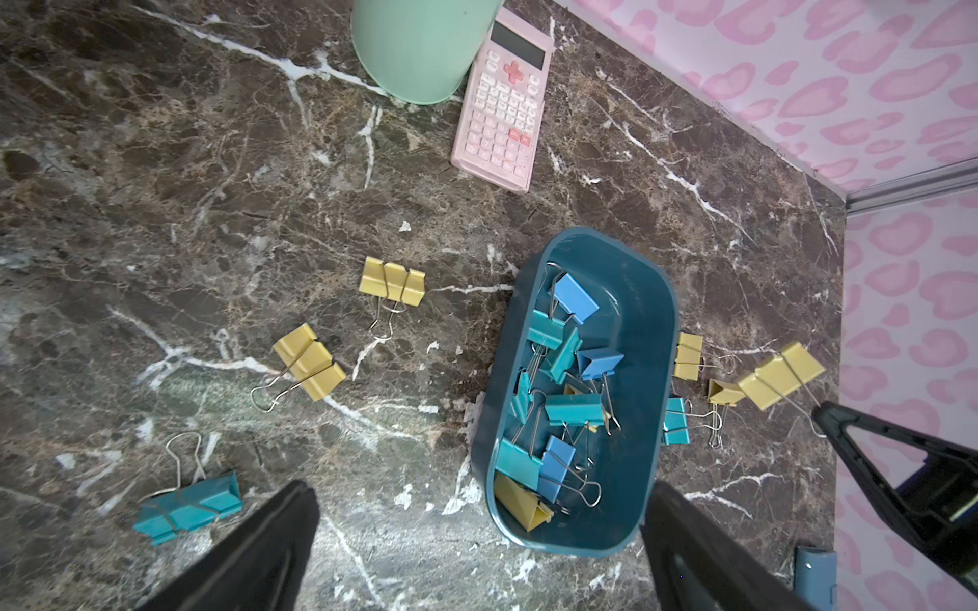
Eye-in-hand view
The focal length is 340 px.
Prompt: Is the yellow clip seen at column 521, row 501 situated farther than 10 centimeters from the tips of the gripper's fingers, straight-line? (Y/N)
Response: Y

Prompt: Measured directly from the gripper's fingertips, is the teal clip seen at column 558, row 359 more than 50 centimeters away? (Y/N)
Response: N

